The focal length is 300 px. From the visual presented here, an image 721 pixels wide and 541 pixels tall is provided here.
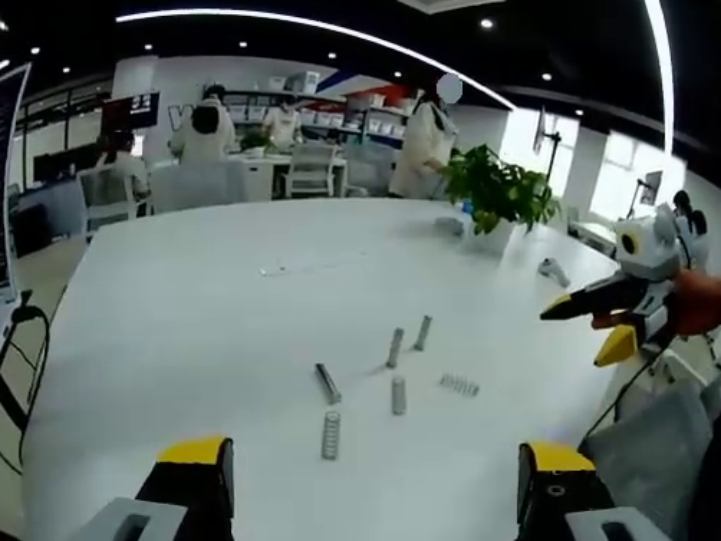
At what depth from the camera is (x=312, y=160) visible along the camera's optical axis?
2.998 m

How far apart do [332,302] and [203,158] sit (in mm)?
2187

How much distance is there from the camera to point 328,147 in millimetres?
2985

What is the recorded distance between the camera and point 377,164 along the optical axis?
3162mm

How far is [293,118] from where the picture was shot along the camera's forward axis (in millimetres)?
4069

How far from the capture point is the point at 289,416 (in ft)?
0.946

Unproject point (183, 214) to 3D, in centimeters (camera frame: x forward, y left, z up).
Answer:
(91.3, 61.2, 20.8)

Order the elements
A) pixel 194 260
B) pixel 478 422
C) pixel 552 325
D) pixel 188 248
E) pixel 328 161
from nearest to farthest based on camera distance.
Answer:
pixel 478 422 → pixel 552 325 → pixel 194 260 → pixel 188 248 → pixel 328 161

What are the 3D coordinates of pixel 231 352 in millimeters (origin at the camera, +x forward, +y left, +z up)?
(367, 172, -104)

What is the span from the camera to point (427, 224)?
43.82 inches

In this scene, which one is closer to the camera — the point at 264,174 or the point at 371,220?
the point at 371,220

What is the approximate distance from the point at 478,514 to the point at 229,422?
26.6 centimetres

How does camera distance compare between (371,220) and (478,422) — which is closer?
(478,422)

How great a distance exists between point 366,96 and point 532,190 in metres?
5.661

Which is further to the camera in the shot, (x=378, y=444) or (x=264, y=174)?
(x=264, y=174)

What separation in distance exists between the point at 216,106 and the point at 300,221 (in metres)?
1.780

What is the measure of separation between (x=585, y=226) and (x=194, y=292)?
378.1 centimetres

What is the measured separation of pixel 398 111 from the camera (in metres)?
5.509

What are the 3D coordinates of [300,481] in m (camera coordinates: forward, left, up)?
(0.220, 0.057, -0.186)

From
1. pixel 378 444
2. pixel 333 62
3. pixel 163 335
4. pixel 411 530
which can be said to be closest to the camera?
pixel 411 530

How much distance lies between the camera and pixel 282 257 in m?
0.658

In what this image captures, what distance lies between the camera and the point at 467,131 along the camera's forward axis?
604.1 cm

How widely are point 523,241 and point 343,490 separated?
1.250m
